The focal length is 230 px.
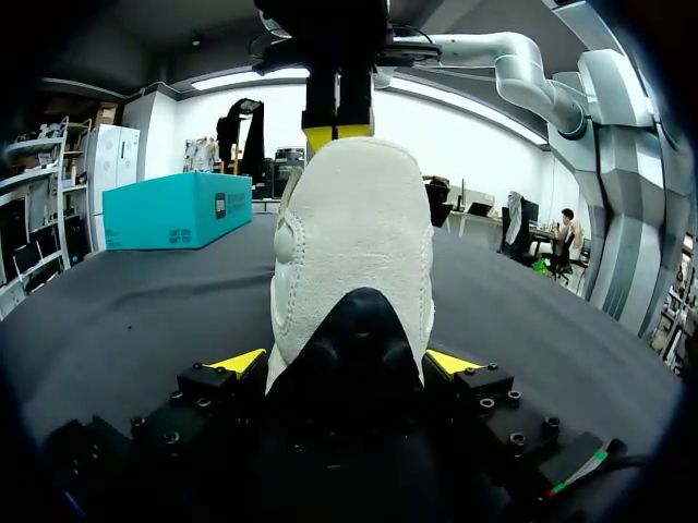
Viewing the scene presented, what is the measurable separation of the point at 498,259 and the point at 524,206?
248.1cm

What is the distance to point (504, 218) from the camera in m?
2.346

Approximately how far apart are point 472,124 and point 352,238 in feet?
13.611

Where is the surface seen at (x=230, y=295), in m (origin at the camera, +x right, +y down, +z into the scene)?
(-0.117, 0.029, 0.209)

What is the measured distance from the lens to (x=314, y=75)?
110 millimetres

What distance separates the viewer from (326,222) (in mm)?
81

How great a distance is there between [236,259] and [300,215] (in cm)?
27.3

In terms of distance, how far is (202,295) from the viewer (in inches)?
7.88

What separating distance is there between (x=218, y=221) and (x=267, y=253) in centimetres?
18.1

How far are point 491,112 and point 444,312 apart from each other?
402.8 cm

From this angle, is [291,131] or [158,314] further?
[291,131]

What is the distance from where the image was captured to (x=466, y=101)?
2.426 m

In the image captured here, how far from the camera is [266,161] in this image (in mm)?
2408

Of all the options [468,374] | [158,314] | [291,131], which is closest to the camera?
[468,374]

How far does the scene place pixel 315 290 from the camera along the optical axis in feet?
0.266

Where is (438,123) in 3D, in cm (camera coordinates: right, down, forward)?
(140.0, -219.0, 282.8)

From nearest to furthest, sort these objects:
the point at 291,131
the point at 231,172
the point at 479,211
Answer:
the point at 231,172 < the point at 291,131 < the point at 479,211

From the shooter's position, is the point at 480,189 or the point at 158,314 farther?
the point at 480,189

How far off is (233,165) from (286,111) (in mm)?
1233

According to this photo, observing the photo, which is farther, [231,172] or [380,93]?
[380,93]

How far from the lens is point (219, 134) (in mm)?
1922

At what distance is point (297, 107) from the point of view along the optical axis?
2606mm

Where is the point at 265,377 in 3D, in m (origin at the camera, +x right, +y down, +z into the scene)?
(-0.037, 0.050, 0.091)
